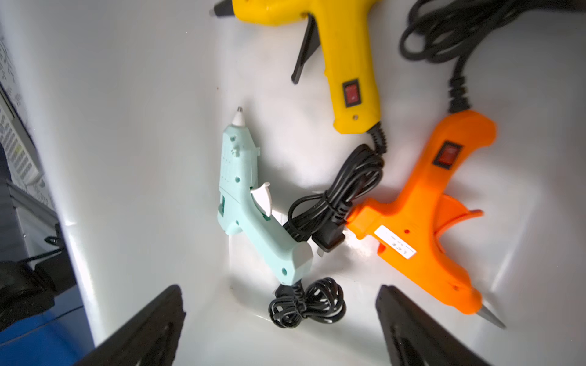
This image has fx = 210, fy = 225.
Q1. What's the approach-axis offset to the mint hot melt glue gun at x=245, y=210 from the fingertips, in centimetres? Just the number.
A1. 8.5

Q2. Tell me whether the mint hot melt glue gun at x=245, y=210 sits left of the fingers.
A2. Yes.

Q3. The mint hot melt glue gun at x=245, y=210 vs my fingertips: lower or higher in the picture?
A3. Higher.

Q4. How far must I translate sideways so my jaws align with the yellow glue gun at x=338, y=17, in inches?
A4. right by 1.3

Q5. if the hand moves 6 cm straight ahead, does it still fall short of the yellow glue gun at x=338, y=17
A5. Yes.

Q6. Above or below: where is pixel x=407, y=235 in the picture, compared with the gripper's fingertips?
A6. Above.

